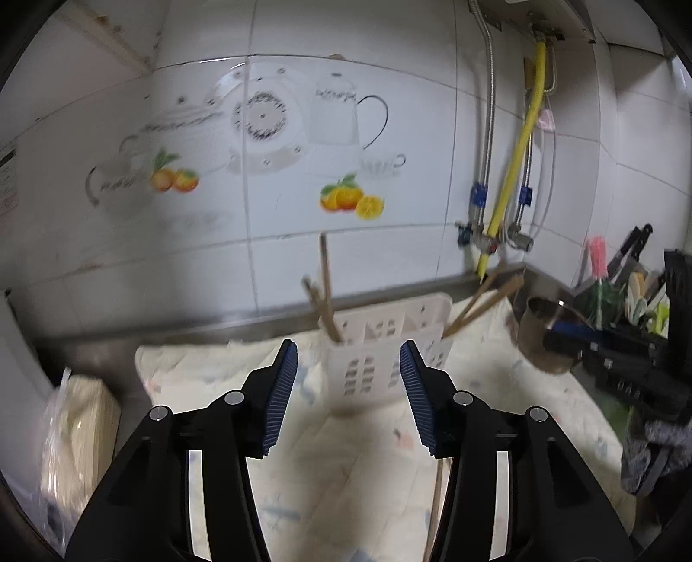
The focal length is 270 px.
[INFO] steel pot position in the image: (532, 337)
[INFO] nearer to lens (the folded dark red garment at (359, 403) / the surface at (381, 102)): Not in frame
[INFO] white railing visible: False
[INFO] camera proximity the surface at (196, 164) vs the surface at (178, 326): surface at (196, 164)
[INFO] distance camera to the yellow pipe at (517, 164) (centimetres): 38.4
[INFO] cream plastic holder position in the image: (385, 346)
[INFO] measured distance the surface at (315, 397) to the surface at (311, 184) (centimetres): 30.7
